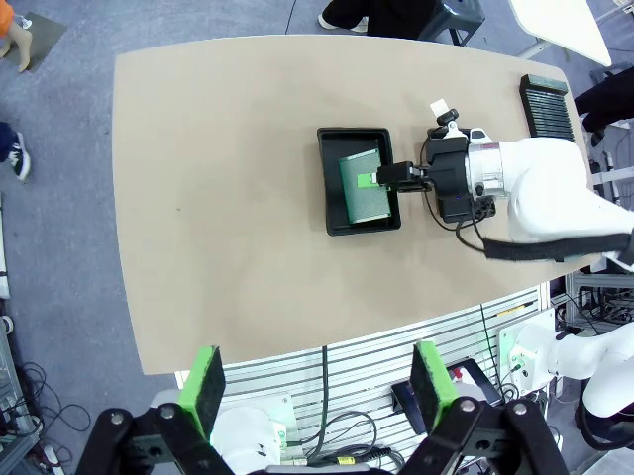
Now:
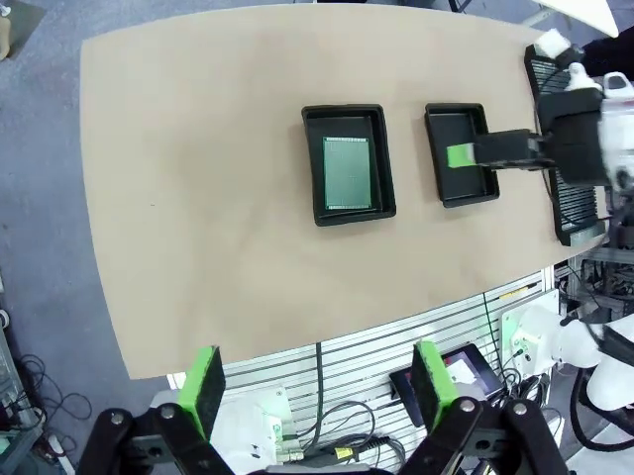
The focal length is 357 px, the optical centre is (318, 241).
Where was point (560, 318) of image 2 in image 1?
[556, 333]
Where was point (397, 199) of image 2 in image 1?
[402, 214]
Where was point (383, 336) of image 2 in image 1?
[386, 349]
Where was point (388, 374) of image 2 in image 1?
[390, 386]
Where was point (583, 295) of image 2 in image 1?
[581, 321]
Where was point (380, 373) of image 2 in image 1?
[383, 384]
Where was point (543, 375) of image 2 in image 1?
[540, 391]
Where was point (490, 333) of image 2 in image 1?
[489, 349]
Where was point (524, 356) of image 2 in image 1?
[522, 372]
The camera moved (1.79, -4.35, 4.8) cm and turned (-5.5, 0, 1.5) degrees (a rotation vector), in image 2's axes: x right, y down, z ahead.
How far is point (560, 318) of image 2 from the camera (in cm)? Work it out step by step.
Same point in image 1: (556, 333)
Lens distortion: too large to triangulate
Depth by eye ≈ 76.1 cm
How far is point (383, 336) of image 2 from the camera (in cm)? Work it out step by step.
Same point in image 1: (386, 349)
Lens distortion: small
With the camera's turn undone = (386, 349) rotated by (5.5, 0, -1.5) degrees = (387, 311)
Parallax in y = 311 - 336 = -25 px
Pixels from centre = 311 - 241 = 70 px
Depth = (focal length × move down - pixels from centre × move ahead) / parallax = (357 × (-4.35) - 70 × 4.8) / (-25) = (-1552.95 - 336) / (-25) = -1888.95 / (-25) = 75.6 cm
